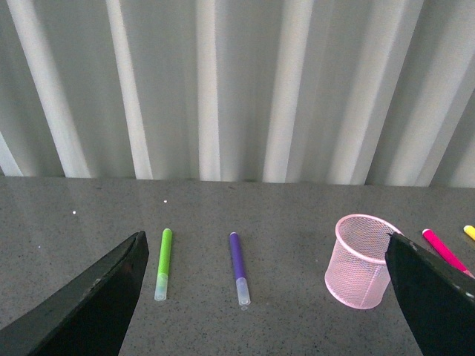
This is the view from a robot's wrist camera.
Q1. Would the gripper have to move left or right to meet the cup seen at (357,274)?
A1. Right.

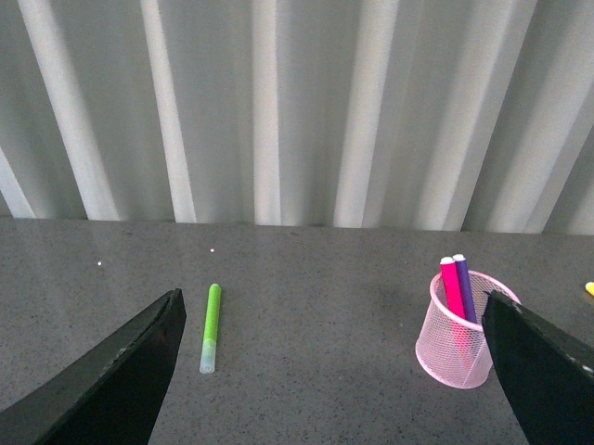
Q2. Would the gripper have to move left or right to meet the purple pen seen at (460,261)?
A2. Right.

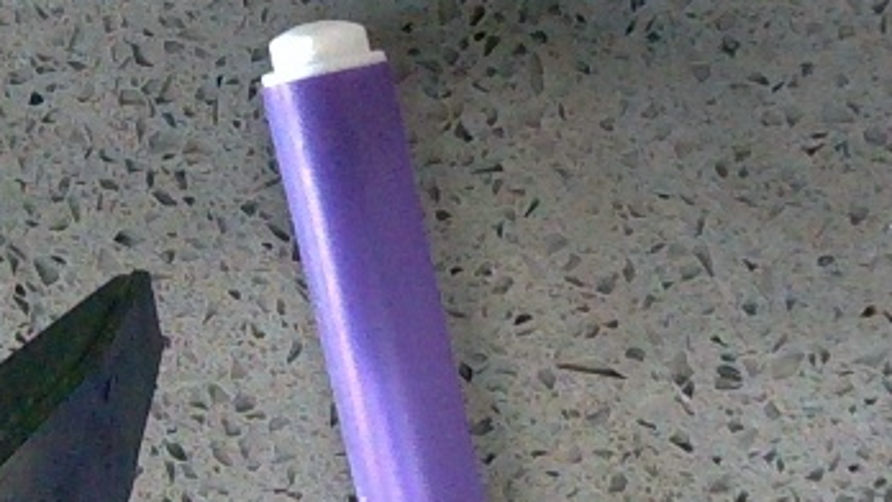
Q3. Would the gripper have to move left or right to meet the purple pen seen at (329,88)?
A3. Left.

